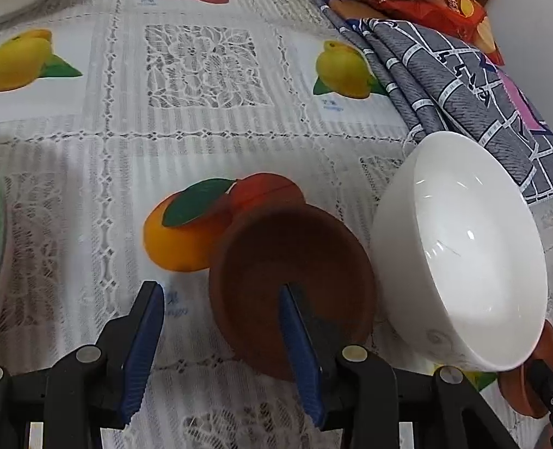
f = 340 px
> What is the distance between the camera and point (287, 36)?
24.1 cm
> Work out how much farther point (380, 306) lies from the camera than point (109, 252) does.
3.7 cm
> how much deeper in the frame is point (270, 33) than point (454, 86)
3.1 cm
> Distance of point (87, 185) from camera < 20 cm? Return a boolean.
true
> Give me the direct distance from point (87, 185) to point (270, 33).
18.5 cm
